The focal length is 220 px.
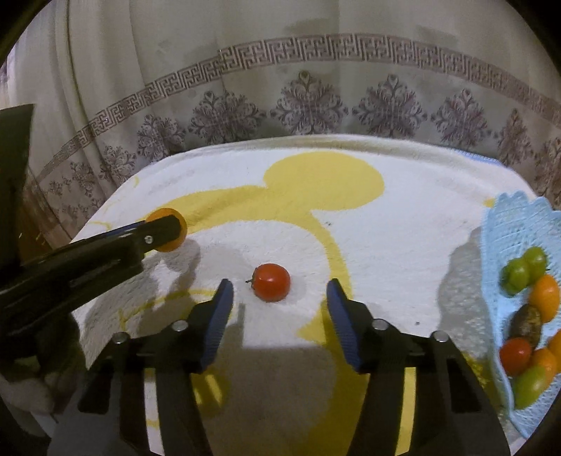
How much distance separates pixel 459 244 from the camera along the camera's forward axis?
0.14 meters

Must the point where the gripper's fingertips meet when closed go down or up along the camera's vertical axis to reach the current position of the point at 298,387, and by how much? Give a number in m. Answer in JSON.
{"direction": "down", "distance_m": 0.061}

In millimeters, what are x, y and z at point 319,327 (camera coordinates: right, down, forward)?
(28, 66, 135)

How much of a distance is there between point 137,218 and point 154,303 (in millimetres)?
145

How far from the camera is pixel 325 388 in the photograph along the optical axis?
10.4 cm

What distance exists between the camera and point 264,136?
400mm

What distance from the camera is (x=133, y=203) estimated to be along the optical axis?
0.29 meters

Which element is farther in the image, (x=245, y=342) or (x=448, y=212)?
(x=448, y=212)

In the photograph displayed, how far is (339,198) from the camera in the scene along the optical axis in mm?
221

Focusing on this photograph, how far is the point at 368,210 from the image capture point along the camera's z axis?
200 millimetres

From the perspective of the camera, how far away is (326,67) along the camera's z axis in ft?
0.92

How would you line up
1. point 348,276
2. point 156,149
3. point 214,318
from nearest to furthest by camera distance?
point 214,318, point 348,276, point 156,149

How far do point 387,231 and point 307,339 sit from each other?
116mm

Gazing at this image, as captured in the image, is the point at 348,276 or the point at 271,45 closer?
the point at 348,276

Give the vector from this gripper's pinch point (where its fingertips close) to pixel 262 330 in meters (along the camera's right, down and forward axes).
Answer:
(-0.012, 0.034, 0.011)

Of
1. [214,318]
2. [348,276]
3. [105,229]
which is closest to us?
[214,318]

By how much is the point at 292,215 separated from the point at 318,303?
0.09m

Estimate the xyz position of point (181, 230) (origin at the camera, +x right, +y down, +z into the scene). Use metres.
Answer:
(-0.077, 0.001, 0.158)

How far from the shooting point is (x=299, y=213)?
0.697 ft

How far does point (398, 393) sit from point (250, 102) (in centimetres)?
42.2

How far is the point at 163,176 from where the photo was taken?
326mm

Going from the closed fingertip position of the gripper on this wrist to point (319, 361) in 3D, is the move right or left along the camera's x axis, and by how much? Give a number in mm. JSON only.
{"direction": "right", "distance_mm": 25}

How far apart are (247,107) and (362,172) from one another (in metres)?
0.25

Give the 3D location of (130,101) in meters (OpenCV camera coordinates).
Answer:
(-0.340, -0.295, 0.343)

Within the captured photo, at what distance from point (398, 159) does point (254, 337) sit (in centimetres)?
28.1

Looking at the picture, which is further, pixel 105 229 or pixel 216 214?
pixel 105 229

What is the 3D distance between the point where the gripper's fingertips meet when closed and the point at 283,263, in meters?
0.05
